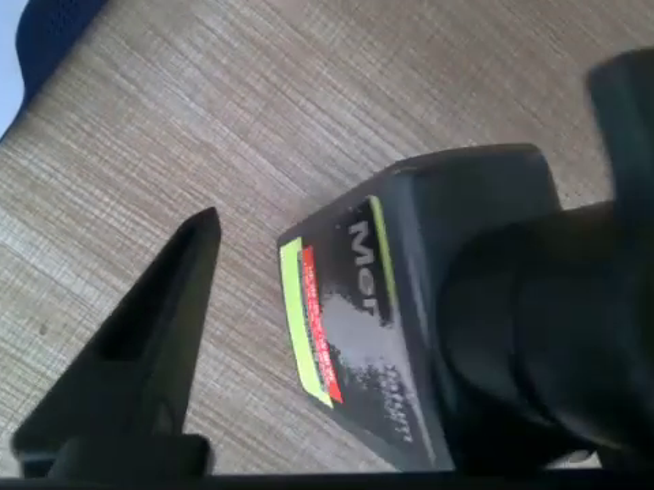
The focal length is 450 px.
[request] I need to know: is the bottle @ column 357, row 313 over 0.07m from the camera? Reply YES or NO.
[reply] YES
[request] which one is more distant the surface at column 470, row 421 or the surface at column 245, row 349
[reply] surface at column 245, row 349
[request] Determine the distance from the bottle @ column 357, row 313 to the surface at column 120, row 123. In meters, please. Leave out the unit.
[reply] 0.122
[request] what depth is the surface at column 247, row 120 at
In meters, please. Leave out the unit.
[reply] 0.171
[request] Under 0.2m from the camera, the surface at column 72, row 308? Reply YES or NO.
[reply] YES
